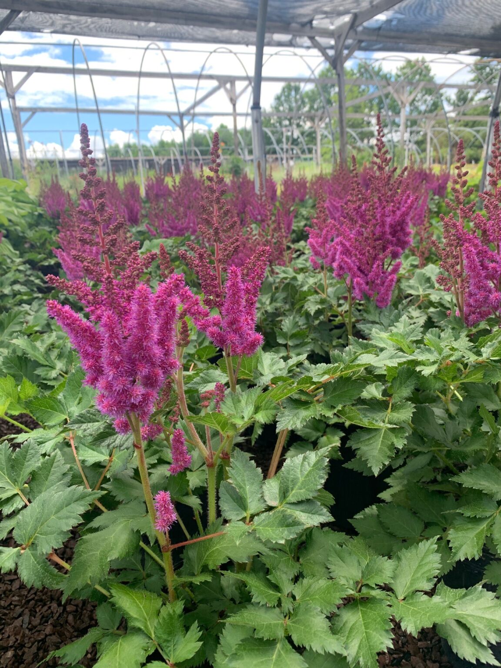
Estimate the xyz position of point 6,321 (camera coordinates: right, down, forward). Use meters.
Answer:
(-1.35, -0.07, 2.62)

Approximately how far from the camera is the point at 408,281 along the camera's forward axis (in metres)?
2.71

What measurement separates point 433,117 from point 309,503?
1693 centimetres

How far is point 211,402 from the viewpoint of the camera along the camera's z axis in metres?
1.60

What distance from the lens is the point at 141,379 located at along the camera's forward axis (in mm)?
1049

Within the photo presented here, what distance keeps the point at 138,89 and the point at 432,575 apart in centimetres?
852

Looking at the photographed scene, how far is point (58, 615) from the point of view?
6.34 ft

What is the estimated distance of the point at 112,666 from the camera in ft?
3.53

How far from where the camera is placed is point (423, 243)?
3457 millimetres

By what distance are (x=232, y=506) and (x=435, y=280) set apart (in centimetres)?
197

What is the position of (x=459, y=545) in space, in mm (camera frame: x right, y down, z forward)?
(578, 585, 1310)

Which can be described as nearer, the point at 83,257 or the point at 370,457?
the point at 83,257

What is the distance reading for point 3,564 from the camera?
1141 millimetres

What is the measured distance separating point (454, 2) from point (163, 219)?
4.72 metres

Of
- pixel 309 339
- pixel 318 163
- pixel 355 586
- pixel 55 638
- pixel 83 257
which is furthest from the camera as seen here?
pixel 318 163

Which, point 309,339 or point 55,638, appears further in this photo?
point 309,339

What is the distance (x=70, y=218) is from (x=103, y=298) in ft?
14.6

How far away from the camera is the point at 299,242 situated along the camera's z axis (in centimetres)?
490

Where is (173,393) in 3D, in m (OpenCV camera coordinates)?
(-0.22, 0.17, 1.33)

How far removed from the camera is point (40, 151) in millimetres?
16688

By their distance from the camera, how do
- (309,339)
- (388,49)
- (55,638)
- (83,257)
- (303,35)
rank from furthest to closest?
(388,49) > (303,35) > (309,339) > (55,638) > (83,257)

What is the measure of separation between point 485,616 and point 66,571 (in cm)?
162

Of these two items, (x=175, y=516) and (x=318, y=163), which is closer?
(x=175, y=516)
